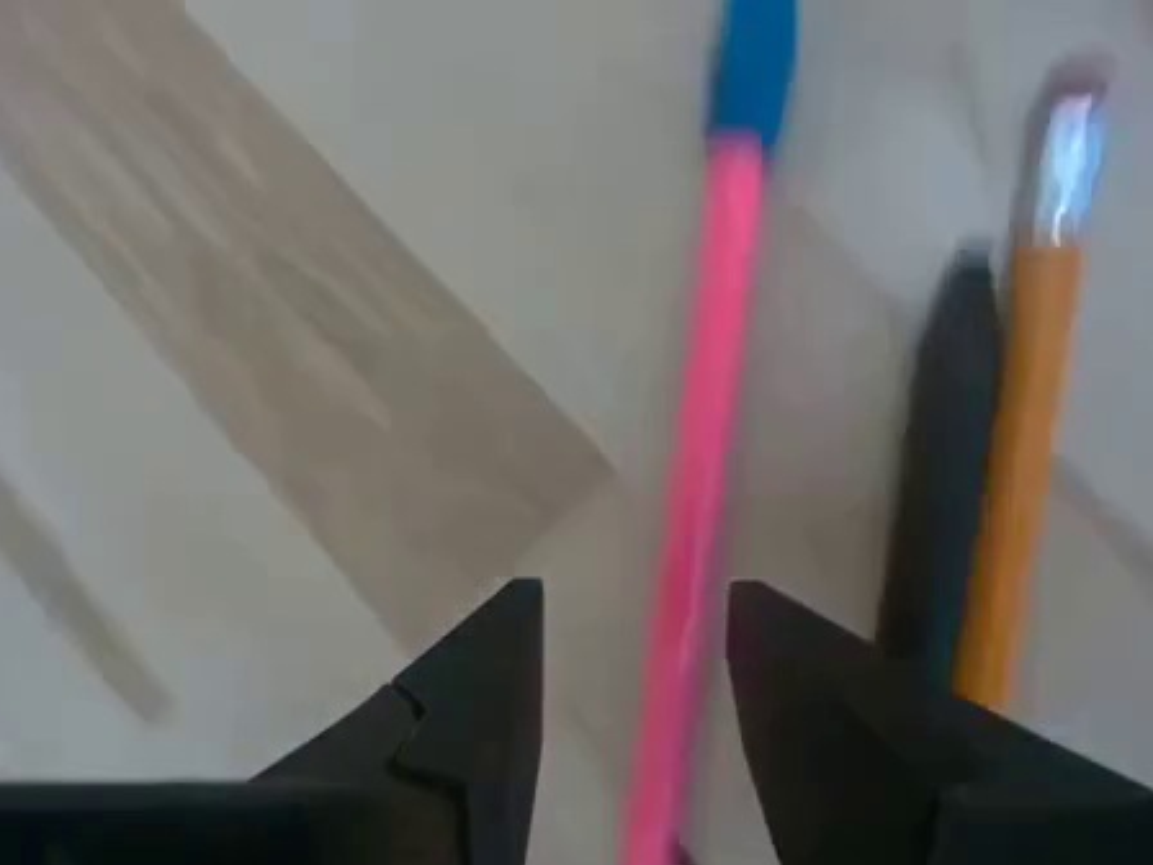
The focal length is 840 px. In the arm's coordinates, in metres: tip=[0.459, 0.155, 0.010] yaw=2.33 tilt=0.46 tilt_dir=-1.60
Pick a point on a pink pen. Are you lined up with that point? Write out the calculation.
Pink pen: at (691, 490)
Going straight down, the gripper lands at: (660, 591)
Gap right in the image ≈ 0.005 m
Gap up in the image ≈ 0.015 m
Image right, in the arm's axes = (cos(yaw), sin(yaw)) = (cos(2.33), sin(2.33)) = (-0.688, 0.725)
Image up, in the arm's axes = (-sin(yaw), cos(yaw)) = (-0.725, -0.688)
Move = gap right * image right + gap up * image up = 0.005 * (-0.688, 0.725) + 0.015 * (-0.725, -0.688) = (-0.014, -0.007) m
New position = tip + move = (0.459, 0.155) + (-0.014, -0.007) = (0.445, 0.148) m
Distance to move = sqrt((-0.014)^2 + (-0.007)^2) = 0.016 m
Lined up (within 0.02 m)? 0.016 < 0.02, so yes
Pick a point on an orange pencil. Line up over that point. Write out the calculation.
Orange pencil: at (1020, 441)
Going straight down, the gripper lands at: (660, 591)
Gap right in the image ≈ 0.048 m
Gap up in the image ≈ 0.022 m
Image right, in the arm's axes = (cos(yaw), sin(yaw)) = (cos(2.33), sin(2.33)) = (-0.688, 0.725)
Image up, in the arm's axes = (-sin(yaw), cos(yaw)) = (-0.725, -0.688)
Move = gap right * image right + gap up * image up = 0.048 * (-0.688, 0.725) + 0.022 * (-0.725, -0.688) = (-0.049, 0.020) m
New position = tip + move = (0.459, 0.155) + (-0.049, 0.020) = (0.410, 0.175) m
Distance to move = sqrt((-0.049)^2 + 0.020^2) = 0.053 m
Already lined up (within 0.02 m)? 0.053 >= 0.02, so no
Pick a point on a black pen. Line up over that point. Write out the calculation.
Black pen: at (943, 464)
Going straight down, the gripper lands at: (660, 591)
Gap right in the image ≈ 0.038 m
Gap up in the image ≈ 0.019 m
Image right, in the arm's axes = (cos(yaw), sin(yaw)) = (cos(2.33), sin(2.33)) = (-0.688, 0.725)
Image up, in the arm's axes = (-sin(yaw), cos(yaw)) = (-0.725, -0.688)
Move = gap right * image right + gap up * image up = 0.038 * (-0.688, 0.725) + 0.019 * (-0.725, -0.688) = (-0.040, 0.014) m
New position = tip + move = (0.459, 0.155) + (-0.040, 0.014) = (0.419, 0.169) m
Distance to move = sqrt((-0.040)^2 + 0.014^2) = 0.042 m
Already lined up (within 0.02 m)? 0.042 >= 0.02, so no
